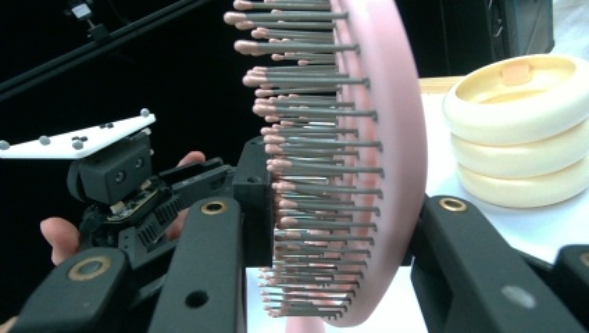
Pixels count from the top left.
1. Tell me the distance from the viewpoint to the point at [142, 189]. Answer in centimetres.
Approx. 22.7 centimetres
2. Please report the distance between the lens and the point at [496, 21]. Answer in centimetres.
Approx. 132.3 centimetres
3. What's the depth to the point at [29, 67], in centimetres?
Approx. 87.9 centimetres
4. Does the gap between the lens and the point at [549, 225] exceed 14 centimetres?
Yes
